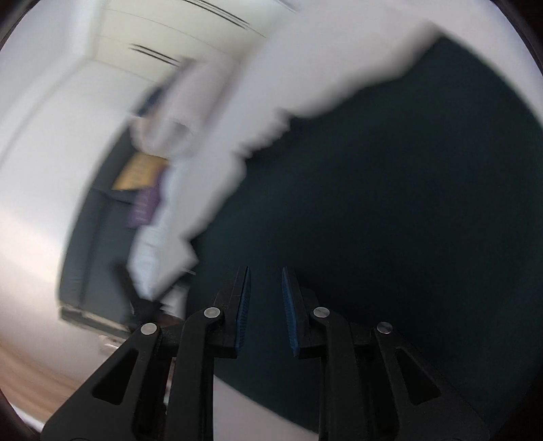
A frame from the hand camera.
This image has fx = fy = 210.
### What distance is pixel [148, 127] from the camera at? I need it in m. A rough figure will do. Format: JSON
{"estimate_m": 1.12}

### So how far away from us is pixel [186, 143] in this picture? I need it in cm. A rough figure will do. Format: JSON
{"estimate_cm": 117}

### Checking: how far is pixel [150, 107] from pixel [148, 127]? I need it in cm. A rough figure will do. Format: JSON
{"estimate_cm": 14}

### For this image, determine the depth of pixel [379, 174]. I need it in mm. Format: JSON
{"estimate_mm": 135}

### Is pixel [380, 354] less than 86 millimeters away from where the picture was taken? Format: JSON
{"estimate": true}

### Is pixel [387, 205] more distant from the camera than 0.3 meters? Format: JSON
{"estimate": false}

